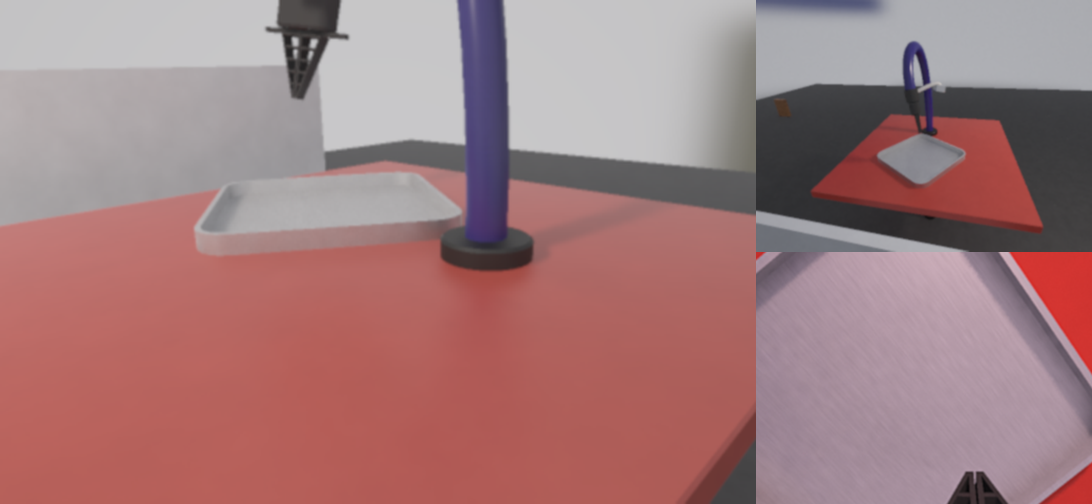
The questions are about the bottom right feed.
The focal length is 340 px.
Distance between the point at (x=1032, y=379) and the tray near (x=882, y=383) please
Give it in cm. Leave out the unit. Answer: 13.4
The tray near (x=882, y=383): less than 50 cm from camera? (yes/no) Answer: Yes.
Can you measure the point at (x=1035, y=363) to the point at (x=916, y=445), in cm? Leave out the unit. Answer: 13.1
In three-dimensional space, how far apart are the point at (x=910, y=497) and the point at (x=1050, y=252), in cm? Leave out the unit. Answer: 25.1
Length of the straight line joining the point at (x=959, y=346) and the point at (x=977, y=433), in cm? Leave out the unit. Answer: 8.2
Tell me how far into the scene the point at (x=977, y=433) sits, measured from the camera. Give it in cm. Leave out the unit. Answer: 31.1
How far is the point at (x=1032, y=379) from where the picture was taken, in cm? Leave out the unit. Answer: 30.5
